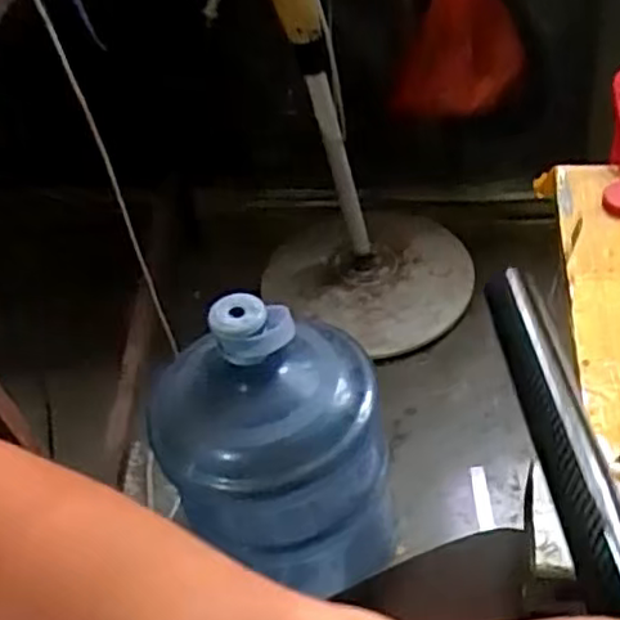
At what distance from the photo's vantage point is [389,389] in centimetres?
130.2

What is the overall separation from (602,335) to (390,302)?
1001 millimetres

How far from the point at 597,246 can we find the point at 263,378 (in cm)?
48.0

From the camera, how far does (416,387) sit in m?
1.295

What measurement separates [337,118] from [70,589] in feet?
3.660

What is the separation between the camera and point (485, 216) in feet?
5.145

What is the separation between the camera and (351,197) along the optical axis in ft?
4.584

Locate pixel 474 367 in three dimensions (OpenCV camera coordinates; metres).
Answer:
(0.282, 0.098, 1.306)

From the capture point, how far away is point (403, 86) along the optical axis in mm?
1569

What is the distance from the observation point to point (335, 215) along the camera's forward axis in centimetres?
162.2

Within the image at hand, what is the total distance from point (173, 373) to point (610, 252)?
0.593m

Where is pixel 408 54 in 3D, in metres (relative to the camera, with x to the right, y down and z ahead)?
(0.199, -0.493, 1.541)

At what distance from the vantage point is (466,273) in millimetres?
1411

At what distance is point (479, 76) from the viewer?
144.2cm

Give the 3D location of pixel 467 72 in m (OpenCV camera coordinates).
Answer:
(0.300, -0.442, 1.461)

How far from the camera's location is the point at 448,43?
1.479 metres
